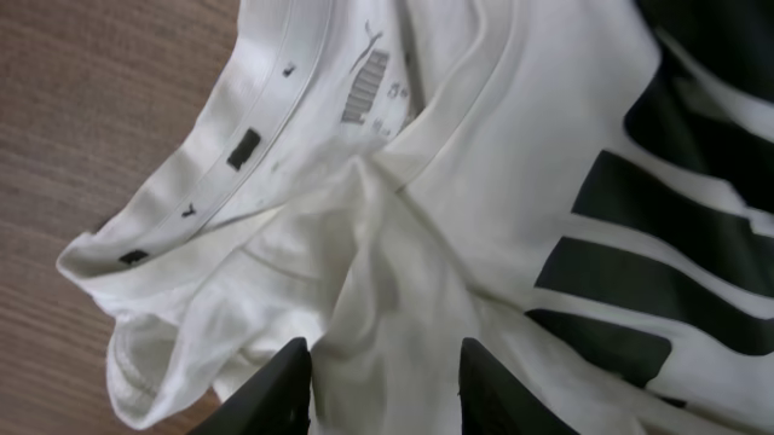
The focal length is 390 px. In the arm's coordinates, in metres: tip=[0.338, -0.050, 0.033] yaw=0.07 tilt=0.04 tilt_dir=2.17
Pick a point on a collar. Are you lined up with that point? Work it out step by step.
Collar: pixel (260, 133)
Spot straight below the gripper: (384, 327)
Gap right in the picture ≈ -0.036 m
Gap up in the picture ≈ 0.047 m
Picture right, in the arm's axes = (cos(yaw), sin(yaw)) = (cos(0.07), sin(0.07)) = (0.998, 0.070)
Picture up, in the arm's axes = (-sin(yaw), cos(yaw)) = (-0.070, 0.998)
Move = gap right * picture right + gap up * picture up = -0.036 * (0.998, 0.070) + 0.047 * (-0.070, 0.998) = (-0.039, 0.044) m
Goal = tip + move = (0.338, -0.050) + (-0.039, 0.044) = (0.299, -0.006) m
Length of the move = sqrt((-0.039)^2 + 0.044^2) = 0.059 m
Lined up (within 0.02 m)? 0.059 >= 0.02, so no
